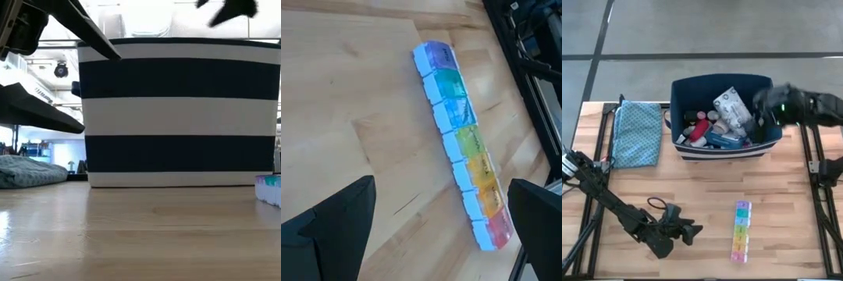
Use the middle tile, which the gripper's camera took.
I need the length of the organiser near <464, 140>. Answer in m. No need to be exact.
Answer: Approximately 0.23 m.
